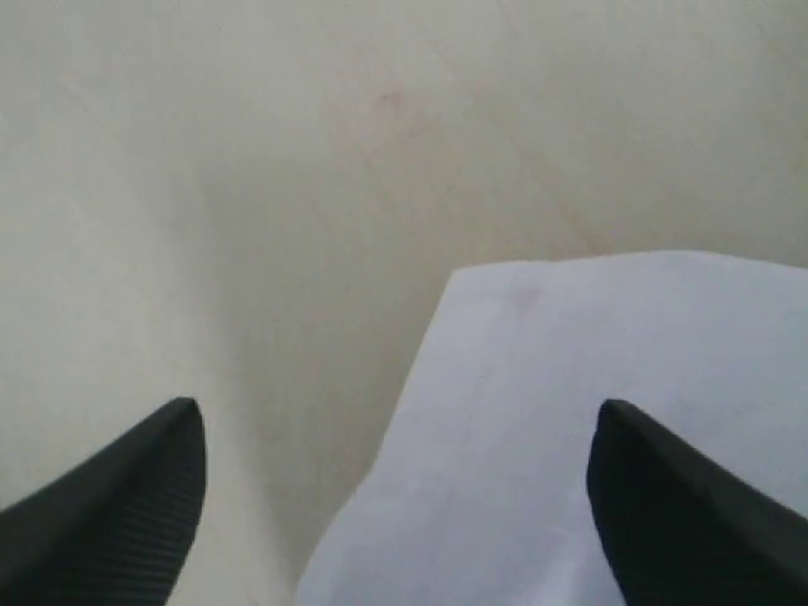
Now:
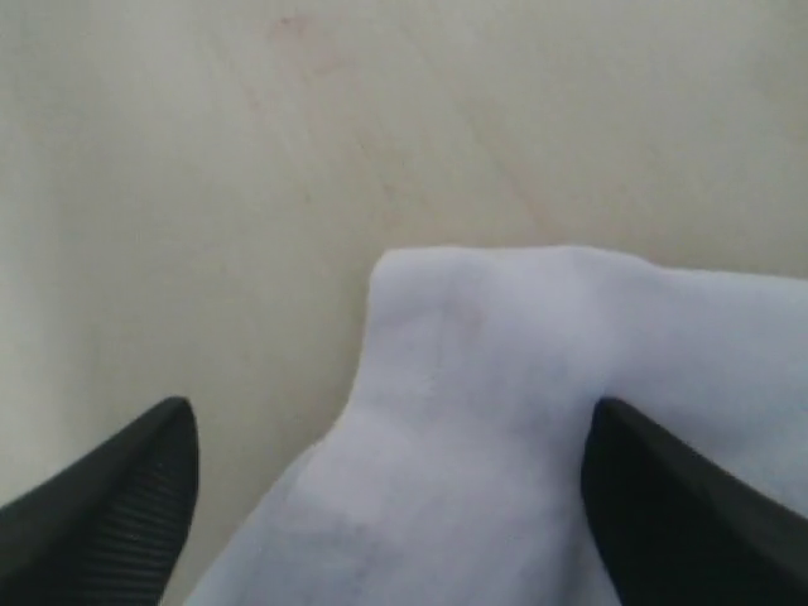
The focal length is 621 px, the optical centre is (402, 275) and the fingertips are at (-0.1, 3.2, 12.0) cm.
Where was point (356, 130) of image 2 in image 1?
[442, 177]
